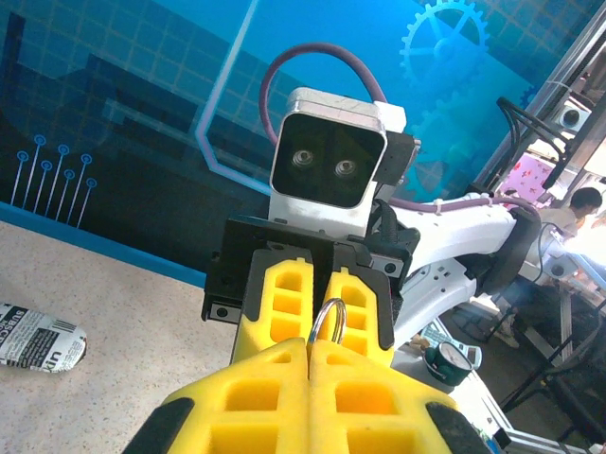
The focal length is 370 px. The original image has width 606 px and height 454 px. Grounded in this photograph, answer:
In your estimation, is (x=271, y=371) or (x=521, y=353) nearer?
(x=271, y=371)

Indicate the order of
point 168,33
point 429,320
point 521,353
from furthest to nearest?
point 521,353 → point 168,33 → point 429,320

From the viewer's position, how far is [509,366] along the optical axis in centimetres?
299.9

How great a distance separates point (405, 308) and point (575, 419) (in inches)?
95.09

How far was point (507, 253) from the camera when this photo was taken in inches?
17.19

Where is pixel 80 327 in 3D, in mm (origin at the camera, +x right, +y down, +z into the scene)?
(-299, 136, 489)

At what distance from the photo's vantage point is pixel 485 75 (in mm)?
640

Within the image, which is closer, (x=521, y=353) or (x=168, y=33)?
(x=168, y=33)

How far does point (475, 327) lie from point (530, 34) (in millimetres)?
3330

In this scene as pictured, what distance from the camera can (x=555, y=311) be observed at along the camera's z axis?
311.0cm

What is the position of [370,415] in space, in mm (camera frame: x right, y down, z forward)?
(11, 31, 60)

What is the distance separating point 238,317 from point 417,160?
585 millimetres

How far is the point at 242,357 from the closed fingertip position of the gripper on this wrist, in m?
0.038

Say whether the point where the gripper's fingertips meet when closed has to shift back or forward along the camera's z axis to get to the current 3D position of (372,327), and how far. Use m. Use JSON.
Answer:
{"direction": "forward", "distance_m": 0.045}

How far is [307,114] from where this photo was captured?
0.144 meters

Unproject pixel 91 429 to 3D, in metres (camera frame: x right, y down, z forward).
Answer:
(-0.227, 0.218, 0.391)

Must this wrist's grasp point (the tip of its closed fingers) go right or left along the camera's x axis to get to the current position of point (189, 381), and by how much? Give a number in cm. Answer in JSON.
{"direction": "left", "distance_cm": 15.6}

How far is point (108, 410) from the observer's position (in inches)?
16.42

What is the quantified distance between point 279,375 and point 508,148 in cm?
74.6

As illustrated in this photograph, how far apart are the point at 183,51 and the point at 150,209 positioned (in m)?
0.280

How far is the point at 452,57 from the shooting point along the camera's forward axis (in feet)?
2.031

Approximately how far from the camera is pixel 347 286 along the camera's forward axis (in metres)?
0.151

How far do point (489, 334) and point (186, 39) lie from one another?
3613 millimetres

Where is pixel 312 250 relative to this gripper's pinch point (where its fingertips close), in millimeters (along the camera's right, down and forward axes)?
(3, -23, 81)

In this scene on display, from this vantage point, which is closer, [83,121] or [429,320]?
[429,320]

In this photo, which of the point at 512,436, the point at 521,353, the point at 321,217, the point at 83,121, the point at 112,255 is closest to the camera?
the point at 321,217

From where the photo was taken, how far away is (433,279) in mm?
463
